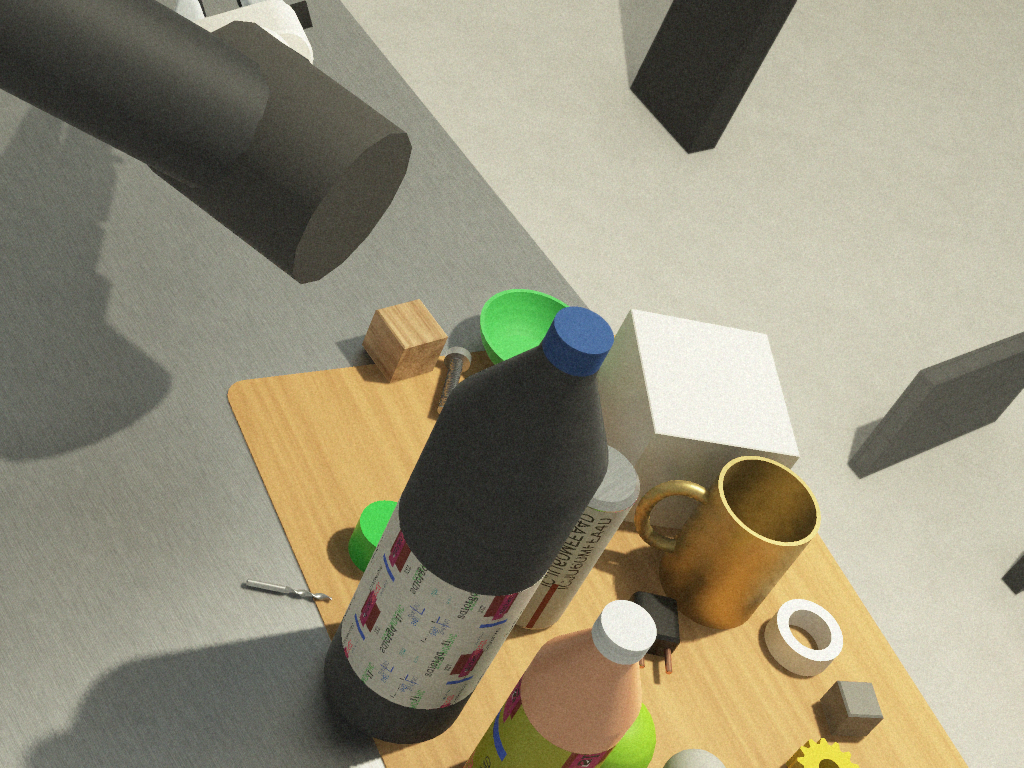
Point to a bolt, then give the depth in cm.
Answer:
(455, 367), 112.8 cm

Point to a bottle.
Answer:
(573,696)

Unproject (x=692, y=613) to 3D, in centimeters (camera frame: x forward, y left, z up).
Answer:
(106.2, -12.0, -15.3)

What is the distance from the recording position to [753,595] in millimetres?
1043

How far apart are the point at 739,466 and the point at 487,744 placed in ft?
0.905

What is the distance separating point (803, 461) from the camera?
100.71 inches

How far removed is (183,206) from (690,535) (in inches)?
17.37

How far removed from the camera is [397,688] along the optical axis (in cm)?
88.6

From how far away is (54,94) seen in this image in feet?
2.742

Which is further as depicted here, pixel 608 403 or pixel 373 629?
pixel 608 403

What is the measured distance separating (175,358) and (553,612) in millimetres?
305

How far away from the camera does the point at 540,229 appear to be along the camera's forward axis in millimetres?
2722

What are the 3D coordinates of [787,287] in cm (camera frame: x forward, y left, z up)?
(285.2, -49.3, 17.3)

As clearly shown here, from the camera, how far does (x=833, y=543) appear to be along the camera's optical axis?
2456mm

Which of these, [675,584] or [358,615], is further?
[675,584]

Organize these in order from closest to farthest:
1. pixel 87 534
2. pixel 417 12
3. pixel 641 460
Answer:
1. pixel 87 534
2. pixel 641 460
3. pixel 417 12

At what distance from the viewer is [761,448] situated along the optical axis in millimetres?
1059

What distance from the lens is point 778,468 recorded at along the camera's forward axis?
41.39 inches

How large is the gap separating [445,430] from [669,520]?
1.199 feet
